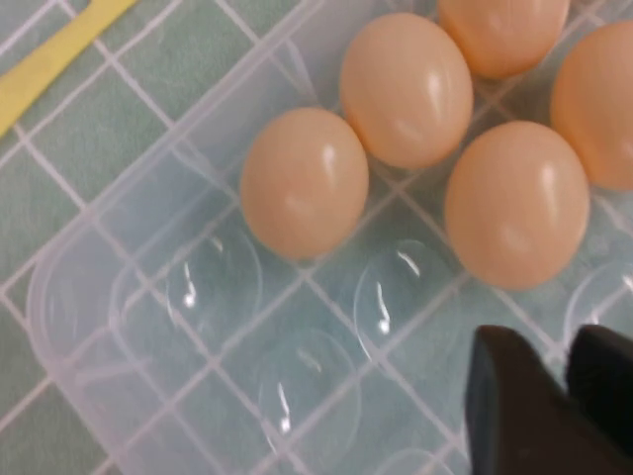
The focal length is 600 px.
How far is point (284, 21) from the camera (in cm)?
23.0
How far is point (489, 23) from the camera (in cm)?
18.1
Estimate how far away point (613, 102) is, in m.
0.170
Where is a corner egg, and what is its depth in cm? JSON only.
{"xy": [305, 183], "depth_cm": 18.0}
